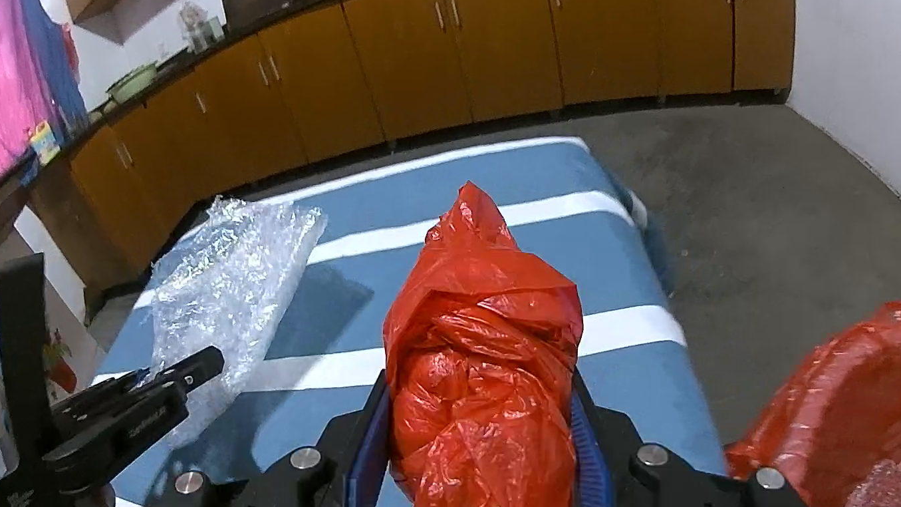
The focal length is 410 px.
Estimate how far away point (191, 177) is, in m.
1.66
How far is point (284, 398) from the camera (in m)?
0.24
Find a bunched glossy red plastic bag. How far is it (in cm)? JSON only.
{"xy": [481, 375], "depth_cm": 10.1}
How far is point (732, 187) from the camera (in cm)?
109.5
